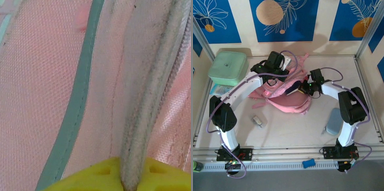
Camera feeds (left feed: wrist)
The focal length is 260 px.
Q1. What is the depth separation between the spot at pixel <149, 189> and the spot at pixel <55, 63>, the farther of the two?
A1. It's 6.5 cm deeper.

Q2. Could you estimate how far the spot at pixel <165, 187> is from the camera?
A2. 7.1 cm.

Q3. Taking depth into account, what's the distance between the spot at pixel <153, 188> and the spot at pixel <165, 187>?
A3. Roughly 0.4 cm in a straight line.

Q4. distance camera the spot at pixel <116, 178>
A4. 7.7 cm.

